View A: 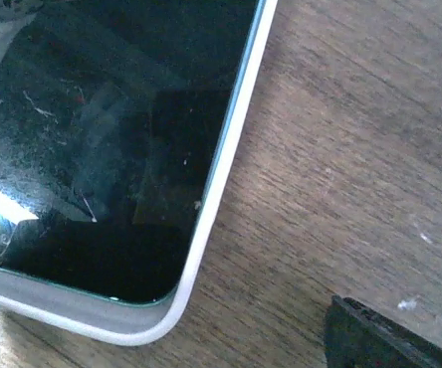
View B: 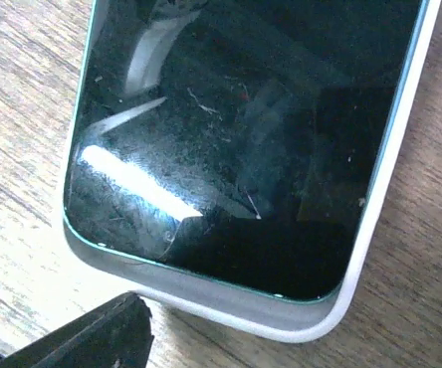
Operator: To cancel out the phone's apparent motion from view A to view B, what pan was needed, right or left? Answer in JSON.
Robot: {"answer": "right"}
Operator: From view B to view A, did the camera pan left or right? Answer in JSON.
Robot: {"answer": "right"}
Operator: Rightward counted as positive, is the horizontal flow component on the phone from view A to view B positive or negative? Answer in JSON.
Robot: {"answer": "positive"}
